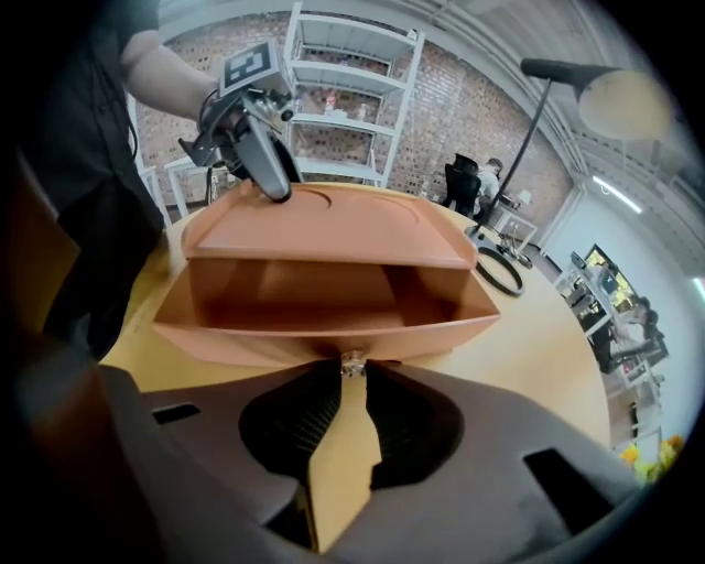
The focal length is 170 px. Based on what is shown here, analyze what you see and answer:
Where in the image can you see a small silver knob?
(350,360)

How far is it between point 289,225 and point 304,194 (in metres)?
0.072

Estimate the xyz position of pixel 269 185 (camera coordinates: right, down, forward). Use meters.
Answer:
(-0.087, -0.093, 0.147)

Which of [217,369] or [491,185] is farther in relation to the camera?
[491,185]

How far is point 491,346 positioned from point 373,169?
6.806 ft

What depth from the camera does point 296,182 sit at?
0.220 m

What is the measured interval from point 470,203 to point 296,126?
2.058 metres

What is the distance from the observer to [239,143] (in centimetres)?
12.0

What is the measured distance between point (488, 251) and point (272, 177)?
44.5 centimetres

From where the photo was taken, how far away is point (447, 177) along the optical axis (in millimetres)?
1558

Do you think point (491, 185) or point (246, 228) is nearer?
point (246, 228)

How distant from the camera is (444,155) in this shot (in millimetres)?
1852

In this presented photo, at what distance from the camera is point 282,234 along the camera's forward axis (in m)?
0.125

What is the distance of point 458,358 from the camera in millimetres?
159

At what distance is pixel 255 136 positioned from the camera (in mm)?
120

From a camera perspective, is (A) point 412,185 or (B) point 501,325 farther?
(A) point 412,185

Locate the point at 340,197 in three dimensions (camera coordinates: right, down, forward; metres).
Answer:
(-0.015, -0.094, 0.187)

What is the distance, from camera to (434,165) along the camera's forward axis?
6.404 feet
